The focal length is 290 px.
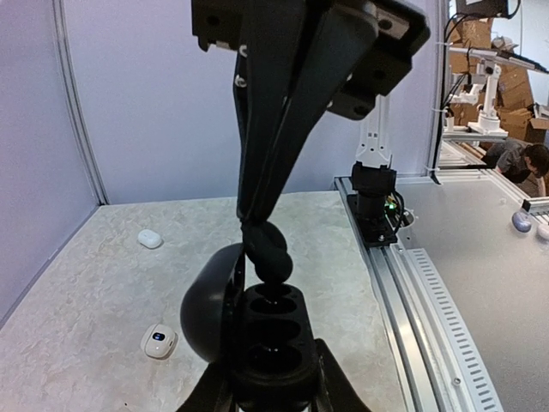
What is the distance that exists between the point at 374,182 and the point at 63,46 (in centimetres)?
89.2

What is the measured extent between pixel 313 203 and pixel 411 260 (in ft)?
0.93

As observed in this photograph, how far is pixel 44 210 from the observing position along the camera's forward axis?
591 millimetres

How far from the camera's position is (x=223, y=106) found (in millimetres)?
713

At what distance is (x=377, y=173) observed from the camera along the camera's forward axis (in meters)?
0.52

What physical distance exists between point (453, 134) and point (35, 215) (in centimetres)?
148.2

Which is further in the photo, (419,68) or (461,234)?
(419,68)

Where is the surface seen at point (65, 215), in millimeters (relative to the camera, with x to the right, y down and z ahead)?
(-576, 36, 675)

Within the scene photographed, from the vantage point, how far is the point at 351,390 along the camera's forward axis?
6.2 cm

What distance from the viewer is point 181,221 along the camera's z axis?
68.3 centimetres

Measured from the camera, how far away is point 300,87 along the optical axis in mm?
86

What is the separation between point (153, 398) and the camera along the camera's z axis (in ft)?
0.98

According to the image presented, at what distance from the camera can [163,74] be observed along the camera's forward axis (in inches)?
26.47

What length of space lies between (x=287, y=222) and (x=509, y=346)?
0.49 m

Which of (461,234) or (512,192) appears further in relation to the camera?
(512,192)

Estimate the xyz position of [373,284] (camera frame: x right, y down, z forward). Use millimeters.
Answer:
(169, 138, 455)

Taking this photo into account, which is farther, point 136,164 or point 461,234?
point 136,164

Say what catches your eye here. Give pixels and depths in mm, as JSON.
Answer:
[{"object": "open black pebble-shaped charging case", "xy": [266, 343], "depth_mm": 77}, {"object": "small black bean-like earbud", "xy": [273, 257], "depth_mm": 100}]
